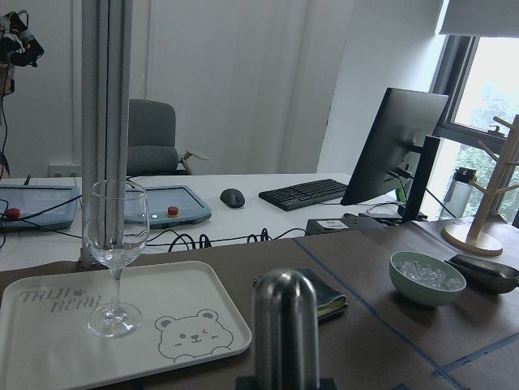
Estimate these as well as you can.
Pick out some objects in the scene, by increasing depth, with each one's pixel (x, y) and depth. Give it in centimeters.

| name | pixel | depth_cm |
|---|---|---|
| clear wine glass | [116, 229] | 45.2 |
| white tray | [189, 317] | 55.6 |
| dark folded cloth | [330, 301] | 61.7 |
| green bowl | [412, 290] | 66.6 |
| metal scoop | [497, 278] | 76.2 |
| black computer monitor | [399, 145] | 108.2 |
| black computer mouse | [233, 198] | 125.0 |
| black keyboard | [303, 194] | 141.1 |

